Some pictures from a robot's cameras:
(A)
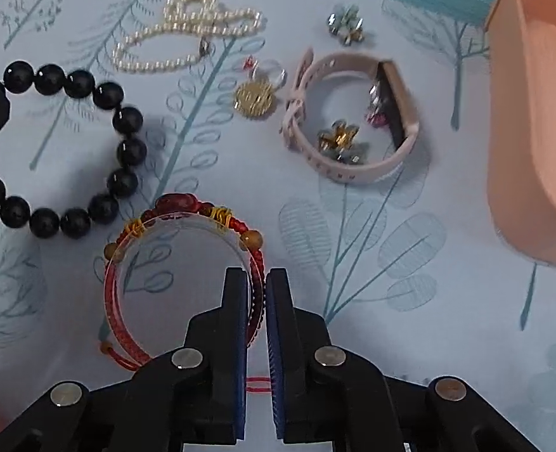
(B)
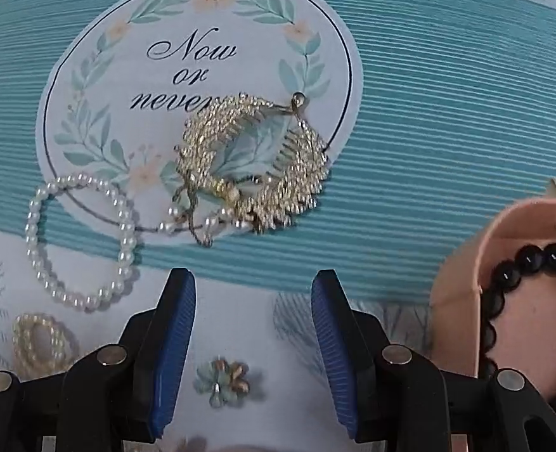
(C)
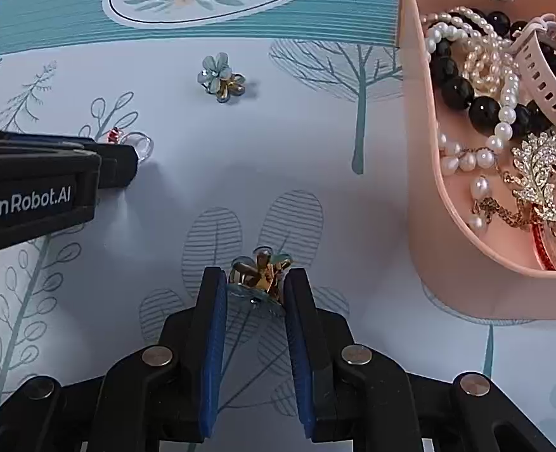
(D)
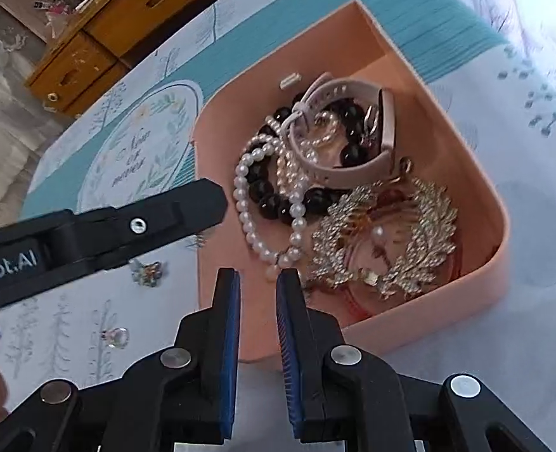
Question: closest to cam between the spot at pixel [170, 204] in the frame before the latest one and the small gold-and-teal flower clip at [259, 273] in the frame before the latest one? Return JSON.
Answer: {"answer": "small gold-and-teal flower clip at [259, 273] in the frame before the latest one"}

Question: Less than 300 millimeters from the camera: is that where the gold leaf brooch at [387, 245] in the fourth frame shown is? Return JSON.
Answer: {"answer": true}

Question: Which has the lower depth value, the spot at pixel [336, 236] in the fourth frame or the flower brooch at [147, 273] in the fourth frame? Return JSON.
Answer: {"answer": "spot at pixel [336, 236] in the fourth frame"}

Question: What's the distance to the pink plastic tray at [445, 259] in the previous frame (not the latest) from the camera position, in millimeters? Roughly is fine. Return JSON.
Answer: {"answer_mm": 108}

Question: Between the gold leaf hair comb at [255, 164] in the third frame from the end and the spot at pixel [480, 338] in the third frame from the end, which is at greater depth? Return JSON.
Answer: {"answer": "gold leaf hair comb at [255, 164] in the third frame from the end"}

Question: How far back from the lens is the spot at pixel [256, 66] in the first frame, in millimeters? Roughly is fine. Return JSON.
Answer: {"answer_mm": 193}

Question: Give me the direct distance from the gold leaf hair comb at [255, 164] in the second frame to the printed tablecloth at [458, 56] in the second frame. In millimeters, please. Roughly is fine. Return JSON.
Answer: {"answer_mm": 143}

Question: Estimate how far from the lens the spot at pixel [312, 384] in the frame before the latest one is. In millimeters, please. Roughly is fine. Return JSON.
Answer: {"answer_mm": 73}

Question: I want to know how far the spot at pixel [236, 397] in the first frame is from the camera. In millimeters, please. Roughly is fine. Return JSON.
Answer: {"answer_mm": 73}

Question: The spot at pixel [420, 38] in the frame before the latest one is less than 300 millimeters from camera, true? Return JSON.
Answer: {"answer": true}

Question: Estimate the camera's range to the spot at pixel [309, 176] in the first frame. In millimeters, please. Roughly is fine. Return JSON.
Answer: {"answer_mm": 179}

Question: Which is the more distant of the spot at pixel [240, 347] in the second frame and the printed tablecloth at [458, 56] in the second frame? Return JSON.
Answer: {"answer": "printed tablecloth at [458, 56] in the second frame"}

